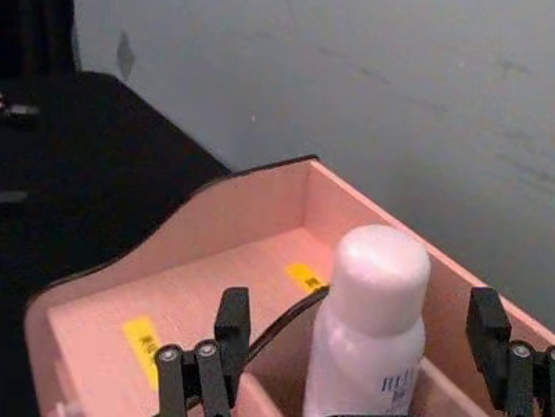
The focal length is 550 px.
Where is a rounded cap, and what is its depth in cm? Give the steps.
Location: (382, 266)
Endpoints: (368, 335), (389, 227)
Size in pixels = √((389 - 368)² + (335 - 227)²) = 110 px
Physical size ≈ 4.0 cm
Depth = focal length · physical size / size in pixels = 550 · 4.0 / 110 = 20.0 cm
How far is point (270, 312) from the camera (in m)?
0.315
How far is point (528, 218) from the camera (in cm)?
35.0
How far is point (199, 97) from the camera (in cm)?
65.6
